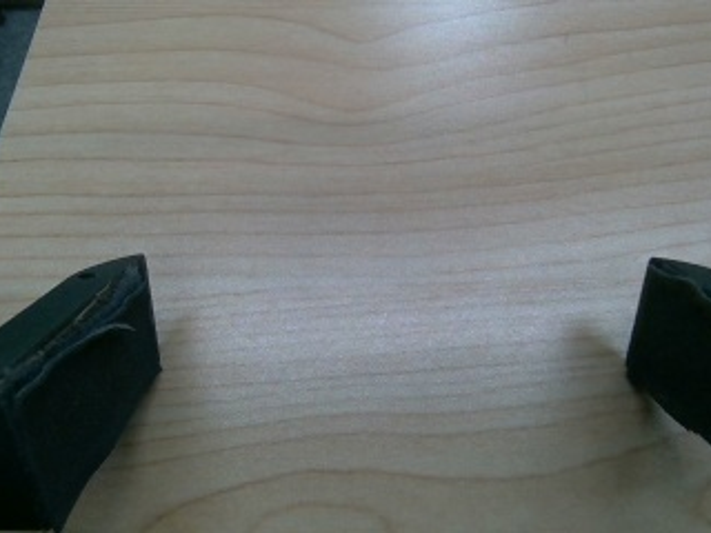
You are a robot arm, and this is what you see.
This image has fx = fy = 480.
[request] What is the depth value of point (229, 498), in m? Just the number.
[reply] 0.087
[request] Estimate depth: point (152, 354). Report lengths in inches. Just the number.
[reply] 3.5
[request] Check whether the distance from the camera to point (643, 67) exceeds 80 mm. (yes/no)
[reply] yes
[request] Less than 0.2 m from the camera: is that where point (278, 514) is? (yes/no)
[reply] yes
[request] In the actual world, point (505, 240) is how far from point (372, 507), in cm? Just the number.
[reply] 6.2
